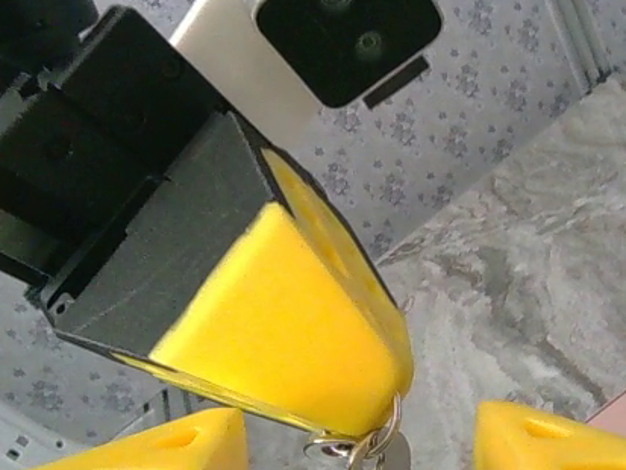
Find the real distance, not the image one, between the surface at (590, 335) and the surface at (138, 237). I need it in inches. -> 18.5
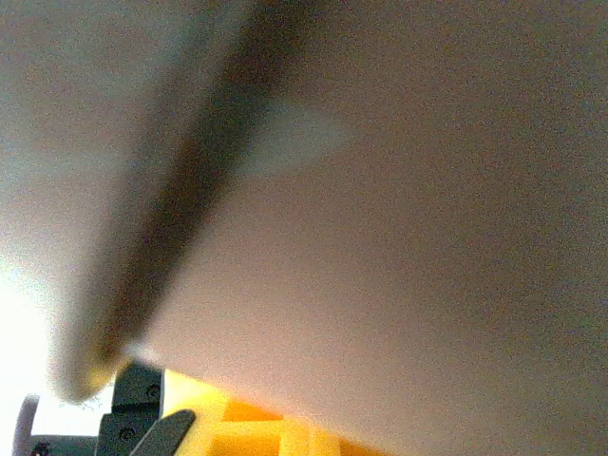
Find the real distance, not the image one, between the surface at (178, 413) and the surface at (146, 380). I need it in inches. -> 4.7
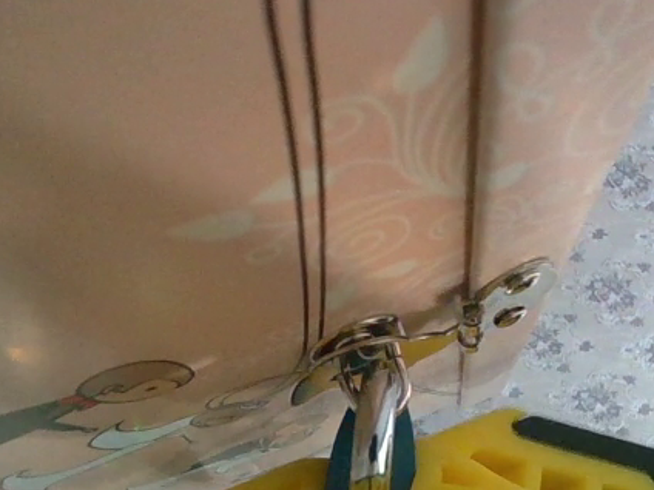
Find the real distance, not the image one, between the surface at (511, 450) and the surface at (573, 449). I need it in inches. -> 0.5
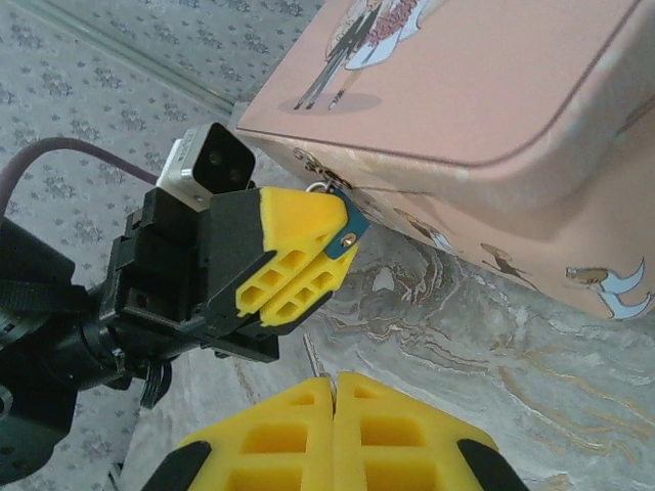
Find the real distance, not the image one, between the padlock at pixel (347, 231) and the key at pixel (313, 354). I need it in inches. -> 6.7
